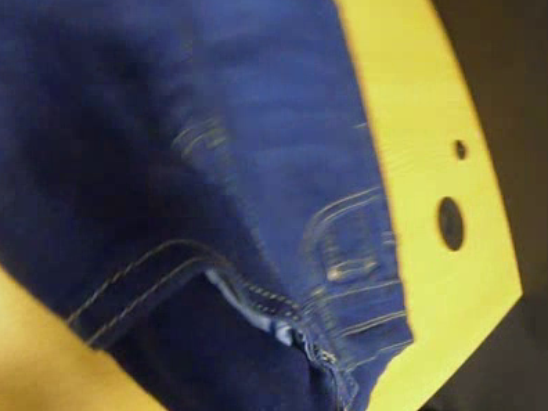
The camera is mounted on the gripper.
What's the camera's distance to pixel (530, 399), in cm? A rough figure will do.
Roughly 44 cm
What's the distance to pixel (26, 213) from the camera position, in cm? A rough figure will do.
Roughly 16 cm
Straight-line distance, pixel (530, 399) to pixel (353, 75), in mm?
Roughly 488 mm
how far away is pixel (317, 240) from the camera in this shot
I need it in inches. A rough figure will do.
Roughly 11 in
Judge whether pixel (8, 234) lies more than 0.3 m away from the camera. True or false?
False
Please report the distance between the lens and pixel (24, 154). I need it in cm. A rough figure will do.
Roughly 17 cm
